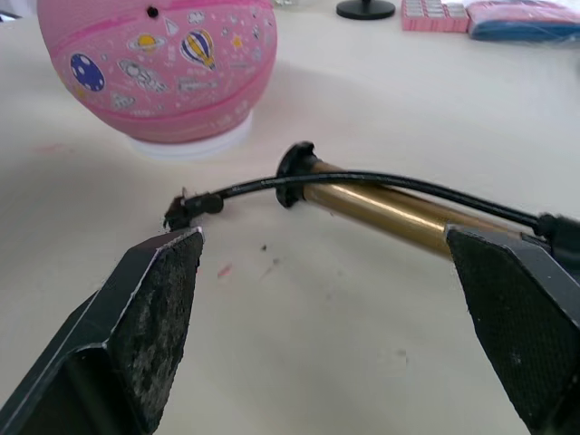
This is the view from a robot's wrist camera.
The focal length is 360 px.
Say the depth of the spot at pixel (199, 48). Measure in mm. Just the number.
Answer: 238
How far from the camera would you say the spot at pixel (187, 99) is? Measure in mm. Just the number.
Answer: 257
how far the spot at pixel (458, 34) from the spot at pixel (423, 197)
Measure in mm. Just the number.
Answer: 428
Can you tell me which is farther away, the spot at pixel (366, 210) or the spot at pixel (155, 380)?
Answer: spot at pixel (366, 210)
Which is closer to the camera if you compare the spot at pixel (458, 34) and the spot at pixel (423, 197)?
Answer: spot at pixel (423, 197)
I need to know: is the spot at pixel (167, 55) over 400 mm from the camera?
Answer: No.
